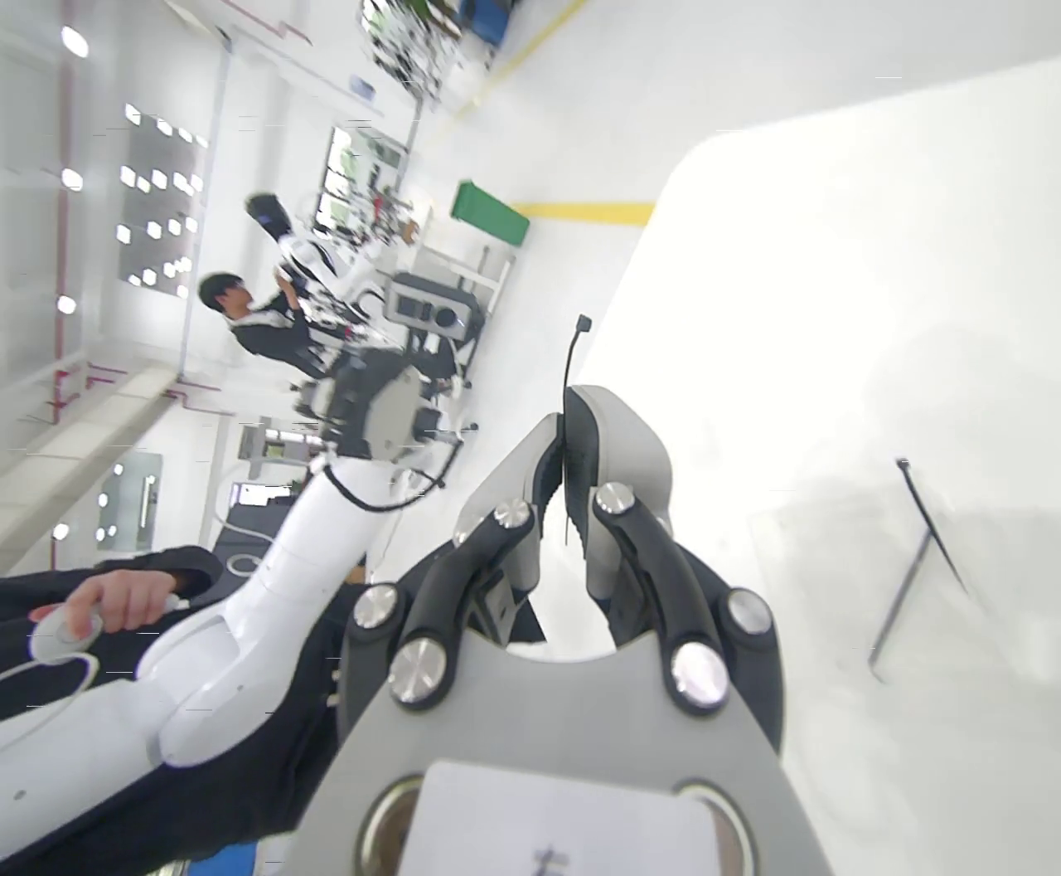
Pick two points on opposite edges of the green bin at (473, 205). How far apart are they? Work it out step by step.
True size ≈ 47.8 cm
Edge pixels: (456, 196), (526, 229)
Apparent size = sqrt((526 - 456)^2 + (229 - 196)^2) = 77 px
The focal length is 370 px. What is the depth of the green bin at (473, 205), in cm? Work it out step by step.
Depth = focal length * true size / apparent size = 370 * 47.8 / 77 = 229.7 cm
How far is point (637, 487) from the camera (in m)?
0.095
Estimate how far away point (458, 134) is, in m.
4.638
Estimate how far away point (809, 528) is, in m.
0.250
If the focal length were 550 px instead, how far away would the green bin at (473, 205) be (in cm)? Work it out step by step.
Depth = focal length * true size / apparent size = 550 * 47.8 / 77 = 341.4 cm
